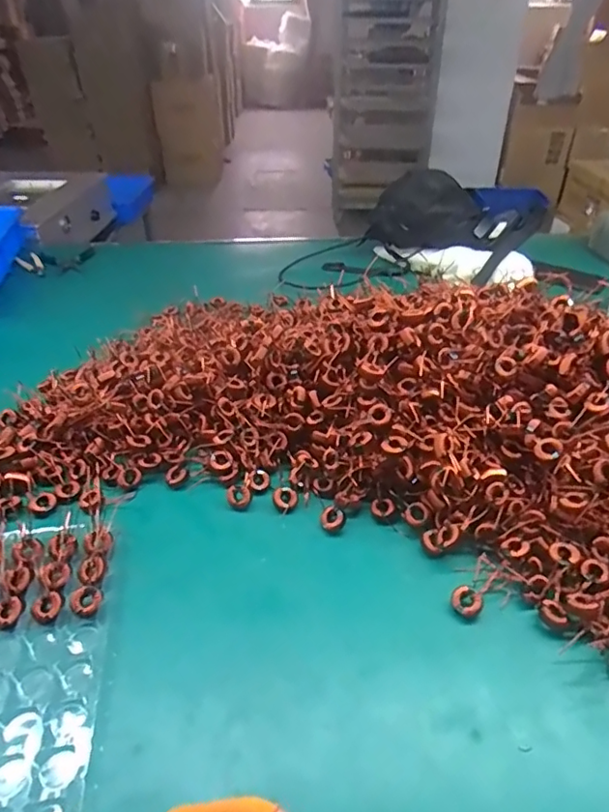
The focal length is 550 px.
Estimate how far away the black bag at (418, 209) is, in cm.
108.4
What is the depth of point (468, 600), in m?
0.491
